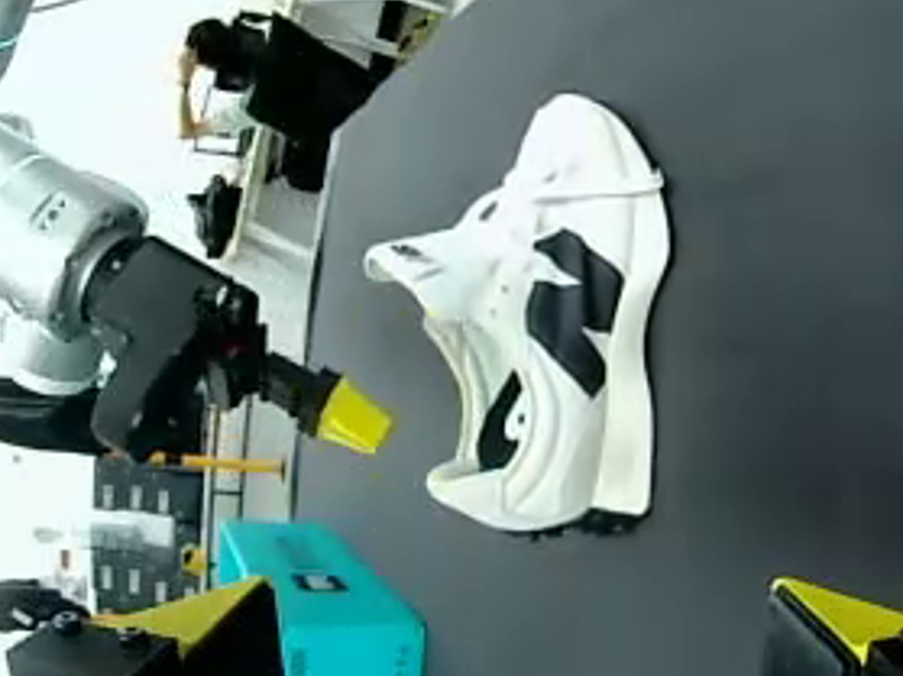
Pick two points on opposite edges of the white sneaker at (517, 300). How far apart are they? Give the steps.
Actual size ≈ 23.6 cm
Endpoints: (517, 153), (517, 532)
Size in pixels = 532 − 153 = 379 px
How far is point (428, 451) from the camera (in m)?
0.672
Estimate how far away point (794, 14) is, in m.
0.341
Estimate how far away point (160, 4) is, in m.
2.949
